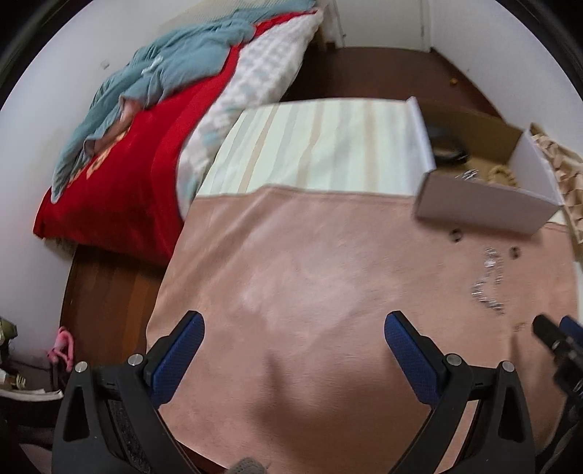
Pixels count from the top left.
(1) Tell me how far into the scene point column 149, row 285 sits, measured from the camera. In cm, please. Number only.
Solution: 79.1
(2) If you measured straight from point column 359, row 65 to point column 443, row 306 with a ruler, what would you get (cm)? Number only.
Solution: 174.4
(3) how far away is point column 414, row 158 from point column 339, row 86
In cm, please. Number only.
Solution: 119.3
